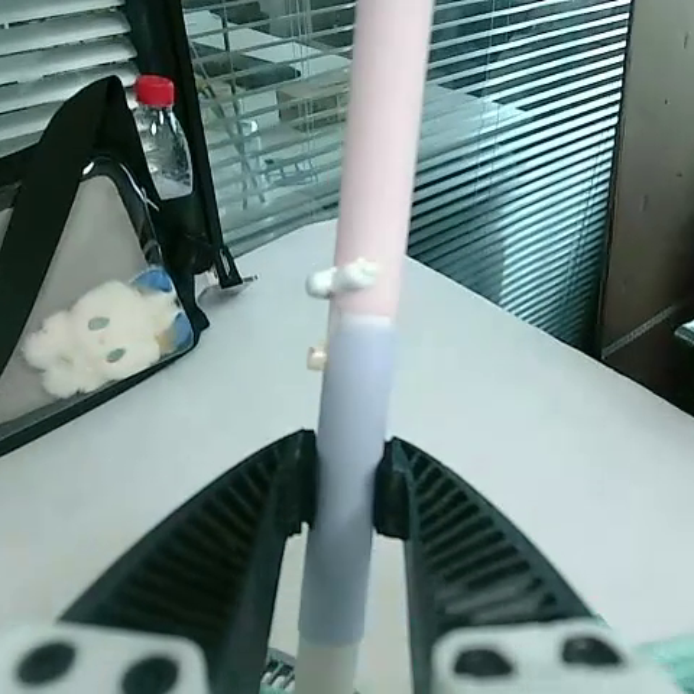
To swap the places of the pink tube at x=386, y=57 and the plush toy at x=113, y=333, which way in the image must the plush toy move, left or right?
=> Right.
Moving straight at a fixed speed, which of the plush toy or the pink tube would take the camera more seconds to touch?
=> The plush toy.
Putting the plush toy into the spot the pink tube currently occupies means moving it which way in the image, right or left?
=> Right.
